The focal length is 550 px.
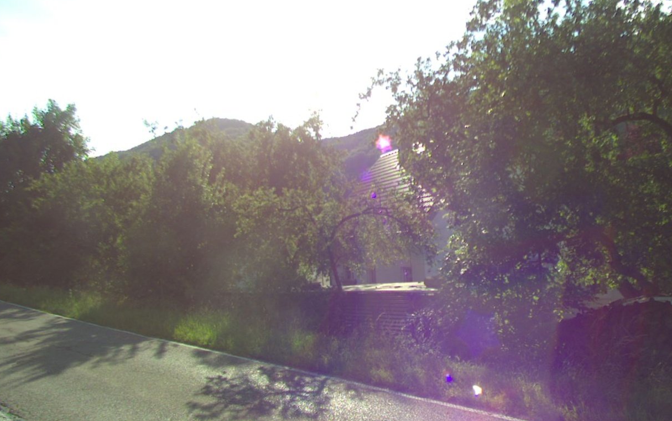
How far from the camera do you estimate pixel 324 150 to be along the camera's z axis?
68.4ft

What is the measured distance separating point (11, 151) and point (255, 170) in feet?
44.5

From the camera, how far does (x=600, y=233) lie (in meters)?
6.68

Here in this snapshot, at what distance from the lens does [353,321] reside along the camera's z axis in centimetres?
1157

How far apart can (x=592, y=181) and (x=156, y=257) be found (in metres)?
12.3

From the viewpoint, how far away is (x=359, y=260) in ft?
34.6

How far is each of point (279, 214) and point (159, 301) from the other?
5.75 meters

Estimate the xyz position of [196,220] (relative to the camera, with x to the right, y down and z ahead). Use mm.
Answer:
(-4031, 309, 16594)

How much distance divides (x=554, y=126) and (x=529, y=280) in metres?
2.30

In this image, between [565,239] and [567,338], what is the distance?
1.38 metres

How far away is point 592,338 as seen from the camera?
7.32 meters

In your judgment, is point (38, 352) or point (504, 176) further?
point (38, 352)

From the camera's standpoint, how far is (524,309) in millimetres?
7626

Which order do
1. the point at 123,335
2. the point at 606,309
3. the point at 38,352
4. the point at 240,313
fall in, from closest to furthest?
the point at 606,309 < the point at 38,352 < the point at 123,335 < the point at 240,313

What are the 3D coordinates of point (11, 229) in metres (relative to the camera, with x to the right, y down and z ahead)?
(-14.75, 0.90, 26.91)

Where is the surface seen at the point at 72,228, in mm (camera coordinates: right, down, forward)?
(-9711, 686, 21599)

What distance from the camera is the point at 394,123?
9.88m

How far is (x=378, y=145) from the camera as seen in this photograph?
10462mm

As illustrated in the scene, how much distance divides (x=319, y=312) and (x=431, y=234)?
114 inches

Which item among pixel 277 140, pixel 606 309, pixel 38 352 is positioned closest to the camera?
pixel 606 309

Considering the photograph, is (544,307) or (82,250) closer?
(544,307)

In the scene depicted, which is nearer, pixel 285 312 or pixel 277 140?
pixel 285 312

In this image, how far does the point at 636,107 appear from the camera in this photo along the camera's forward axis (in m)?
8.70
